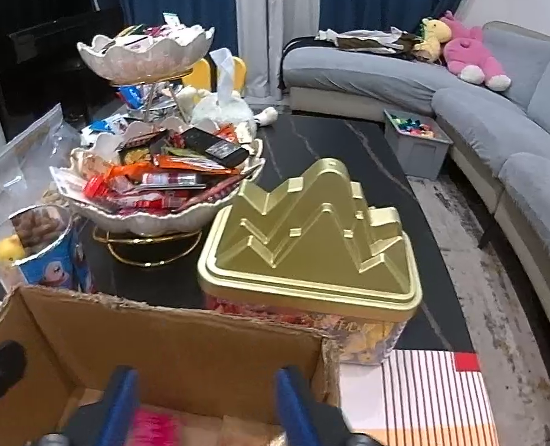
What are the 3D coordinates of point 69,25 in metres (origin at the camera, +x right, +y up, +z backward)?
(-1.014, 1.117, -1.511)

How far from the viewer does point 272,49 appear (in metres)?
2.28

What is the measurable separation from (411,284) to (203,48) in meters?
0.40

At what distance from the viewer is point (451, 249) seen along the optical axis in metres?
1.20

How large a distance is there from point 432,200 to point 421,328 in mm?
1186

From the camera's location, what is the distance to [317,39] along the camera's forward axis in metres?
1.93

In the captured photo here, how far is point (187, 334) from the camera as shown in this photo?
0.22 metres

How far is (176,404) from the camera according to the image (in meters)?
0.28

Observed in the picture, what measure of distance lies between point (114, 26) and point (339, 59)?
1488mm

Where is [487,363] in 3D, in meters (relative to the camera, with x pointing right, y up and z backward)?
(0.600, -0.347, -0.820)

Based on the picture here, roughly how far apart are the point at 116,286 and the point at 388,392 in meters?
0.35

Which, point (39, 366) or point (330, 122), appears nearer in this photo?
point (39, 366)

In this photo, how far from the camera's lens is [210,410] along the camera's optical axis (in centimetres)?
28.2

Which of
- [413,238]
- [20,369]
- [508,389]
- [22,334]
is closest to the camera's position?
[20,369]

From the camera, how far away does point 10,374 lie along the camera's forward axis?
0.11 metres

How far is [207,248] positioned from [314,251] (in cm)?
10.5

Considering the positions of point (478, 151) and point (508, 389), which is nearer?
point (508, 389)

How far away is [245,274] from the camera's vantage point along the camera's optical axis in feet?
1.02

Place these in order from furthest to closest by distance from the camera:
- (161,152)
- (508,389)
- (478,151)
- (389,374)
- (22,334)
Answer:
(478,151), (508,389), (161,152), (389,374), (22,334)

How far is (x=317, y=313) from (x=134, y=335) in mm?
162

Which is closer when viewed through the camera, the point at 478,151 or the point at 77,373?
the point at 77,373

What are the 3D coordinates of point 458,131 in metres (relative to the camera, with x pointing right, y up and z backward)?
(0.772, 0.395, -1.346)

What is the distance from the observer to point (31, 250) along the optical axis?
332 millimetres
